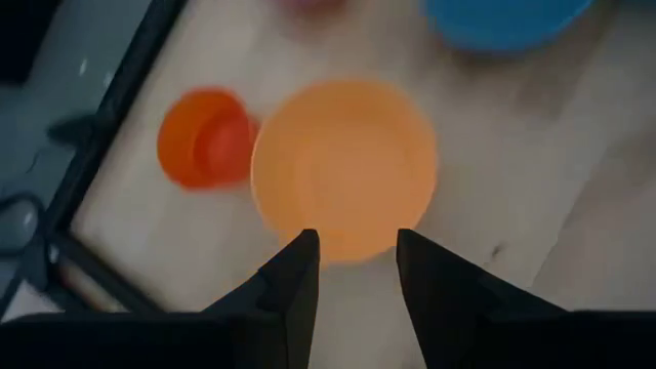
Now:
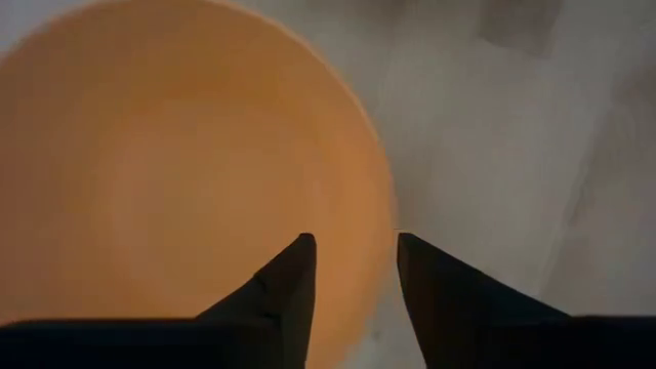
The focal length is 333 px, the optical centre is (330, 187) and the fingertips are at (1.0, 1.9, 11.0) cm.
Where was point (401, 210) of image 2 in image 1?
[443, 200]
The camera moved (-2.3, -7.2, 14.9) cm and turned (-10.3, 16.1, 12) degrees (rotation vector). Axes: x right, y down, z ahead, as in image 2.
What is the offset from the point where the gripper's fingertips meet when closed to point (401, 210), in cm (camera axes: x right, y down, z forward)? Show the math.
Match in image 1: (443, 200)
Lens distortion: small
Without the rotation = (443, 200) rotated by (10.3, -16.1, -12) degrees = (341, 127)
Parallax in y = 127 - 210 = -83 px
Pixels from centre = 127 - 187 = -60 px
Depth = (focal length · move down - pixels from centre · move ahead) / parallax = (333 · (-7.2) - (-60) · 14.9) / (-83) = (-2397.6 - (-894)) / (-83) = -1503.6 / (-83) = 18.1 cm
Right of the camera = (x - centre x) · depth / focal length = (401 - 330) · 18.1 / 333 = 3.9 cm
Down from the camera = (y - centre y) · depth / focal length = (210 - 187) · 18.1 / 333 = 1.3 cm
From the fingertips = (right, down, depth) - fingertips = (3.9, 1.3, 18.1) - (1.0, 1.9, 11.0) = (2.9, -0.6, 7.1) cm
If I closed now, would that point be between the fingertips? no
